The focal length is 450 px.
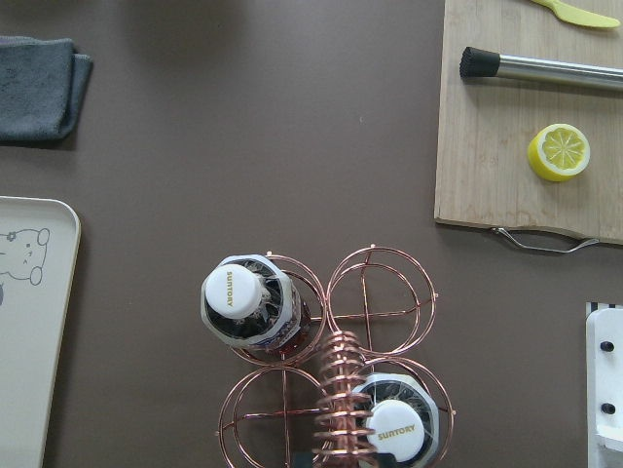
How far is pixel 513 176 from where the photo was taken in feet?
1.63

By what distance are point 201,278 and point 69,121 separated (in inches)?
9.04

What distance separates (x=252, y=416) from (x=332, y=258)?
17.7 centimetres

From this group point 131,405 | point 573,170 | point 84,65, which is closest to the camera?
point 131,405

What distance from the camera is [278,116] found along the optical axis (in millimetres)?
515

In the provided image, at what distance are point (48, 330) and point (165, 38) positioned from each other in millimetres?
348

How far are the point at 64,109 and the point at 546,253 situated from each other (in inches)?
21.58

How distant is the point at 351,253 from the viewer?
0.48 meters

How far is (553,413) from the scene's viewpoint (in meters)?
0.46

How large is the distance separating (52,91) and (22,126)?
5.0 cm

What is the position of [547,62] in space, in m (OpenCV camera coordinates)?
(0.264, -0.194, 0.506)

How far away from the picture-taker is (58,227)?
0.48 metres

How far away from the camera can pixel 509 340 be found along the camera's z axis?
470 millimetres

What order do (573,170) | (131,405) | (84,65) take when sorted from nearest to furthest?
(131,405)
(573,170)
(84,65)

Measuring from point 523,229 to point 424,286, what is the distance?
0.12 metres

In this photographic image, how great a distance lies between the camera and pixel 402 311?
47.2 centimetres

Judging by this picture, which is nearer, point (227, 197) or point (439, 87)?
point (227, 197)

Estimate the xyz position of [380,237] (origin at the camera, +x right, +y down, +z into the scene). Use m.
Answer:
(0.073, 0.001, 0.488)

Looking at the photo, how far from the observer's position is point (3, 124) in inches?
19.23

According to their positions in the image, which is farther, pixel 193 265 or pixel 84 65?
pixel 84 65

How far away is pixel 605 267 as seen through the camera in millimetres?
490

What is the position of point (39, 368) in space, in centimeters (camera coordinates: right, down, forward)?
(-26.9, 13.0, 44.5)

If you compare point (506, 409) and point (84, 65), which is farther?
point (84, 65)
